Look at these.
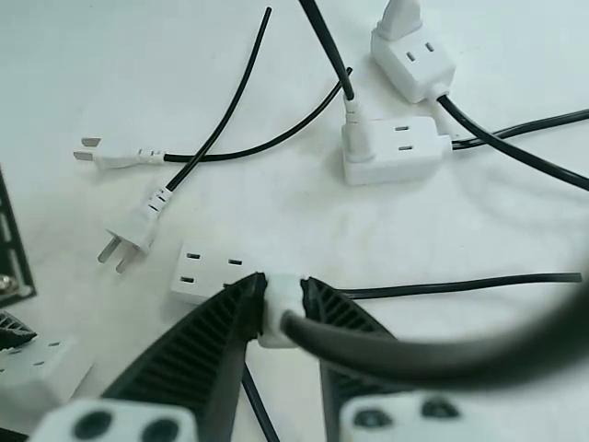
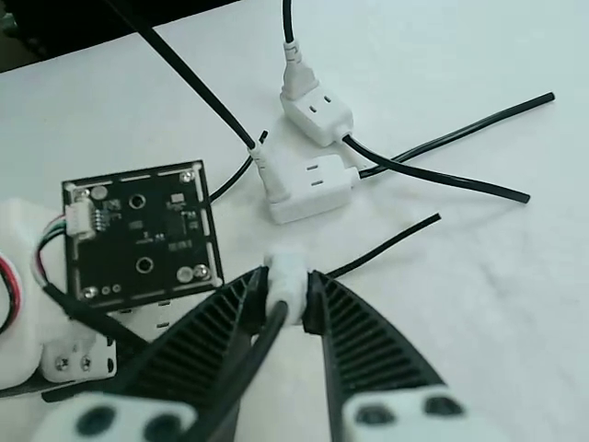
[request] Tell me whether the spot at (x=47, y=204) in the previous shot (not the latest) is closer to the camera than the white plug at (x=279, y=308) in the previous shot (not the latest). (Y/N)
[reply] N
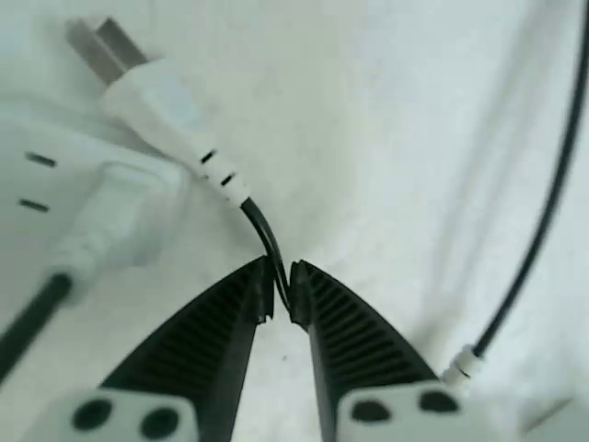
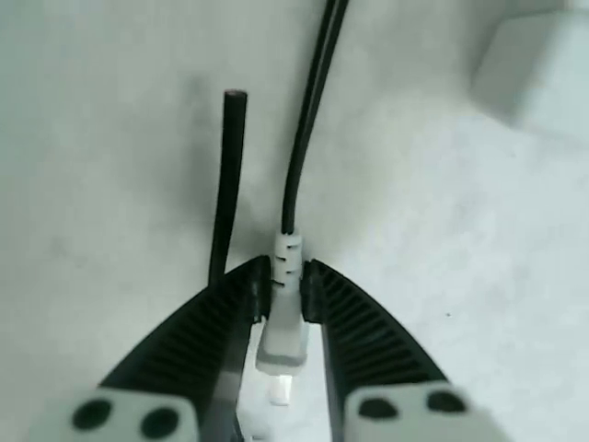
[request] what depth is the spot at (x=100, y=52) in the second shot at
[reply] Roughly 39.9 centimeters from the viewpoint.
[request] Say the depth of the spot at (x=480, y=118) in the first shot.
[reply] 23.9 centimeters, roughly.
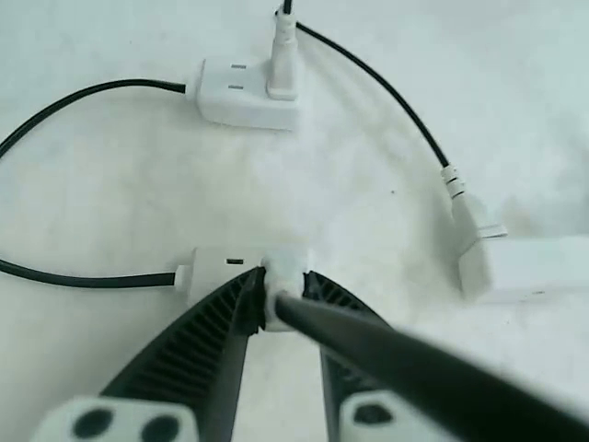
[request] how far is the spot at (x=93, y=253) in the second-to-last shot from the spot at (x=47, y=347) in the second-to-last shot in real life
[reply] Best guess: 4.9 centimeters.
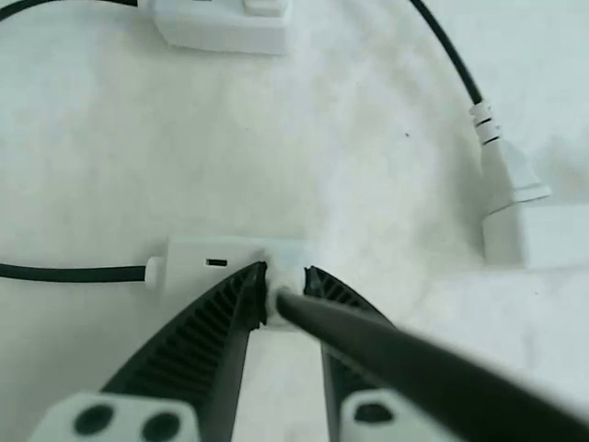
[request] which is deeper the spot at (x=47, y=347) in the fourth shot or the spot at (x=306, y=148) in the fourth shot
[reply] It's the spot at (x=47, y=347) in the fourth shot.
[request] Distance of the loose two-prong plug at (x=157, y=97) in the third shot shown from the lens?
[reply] It's 11.6 centimeters away.
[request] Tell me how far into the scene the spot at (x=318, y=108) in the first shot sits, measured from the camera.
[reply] 25.2 centimeters, roughly.
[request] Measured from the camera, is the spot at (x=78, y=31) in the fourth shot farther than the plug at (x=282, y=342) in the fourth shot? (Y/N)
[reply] N
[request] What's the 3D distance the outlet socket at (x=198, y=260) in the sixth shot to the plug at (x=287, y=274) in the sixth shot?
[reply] Roughly 3.1 centimeters in a straight line.
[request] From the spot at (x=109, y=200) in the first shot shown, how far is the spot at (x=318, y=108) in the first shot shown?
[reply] Best guess: 13.7 centimeters.
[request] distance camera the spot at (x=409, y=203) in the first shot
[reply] 22.6 centimeters.
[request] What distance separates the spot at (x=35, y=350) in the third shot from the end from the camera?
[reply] The depth is 15.6 centimeters.
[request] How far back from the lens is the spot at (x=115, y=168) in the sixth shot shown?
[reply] About 15.6 centimeters.
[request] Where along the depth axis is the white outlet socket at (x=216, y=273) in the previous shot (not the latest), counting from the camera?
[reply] About 16.4 centimeters.
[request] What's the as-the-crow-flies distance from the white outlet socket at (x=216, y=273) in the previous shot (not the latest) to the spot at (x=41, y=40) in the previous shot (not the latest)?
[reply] It's about 16.4 centimeters.
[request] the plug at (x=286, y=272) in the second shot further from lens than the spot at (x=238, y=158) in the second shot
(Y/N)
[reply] N
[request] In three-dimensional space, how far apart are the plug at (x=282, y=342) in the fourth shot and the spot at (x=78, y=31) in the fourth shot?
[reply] 10.4 centimeters or so.
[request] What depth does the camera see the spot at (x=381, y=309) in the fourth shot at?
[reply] I'd say 10.5 centimeters.
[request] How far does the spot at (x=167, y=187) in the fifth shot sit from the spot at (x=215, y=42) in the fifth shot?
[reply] approx 8.6 centimeters
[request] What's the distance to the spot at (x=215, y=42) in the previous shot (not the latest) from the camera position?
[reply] 22.4 centimeters or so.
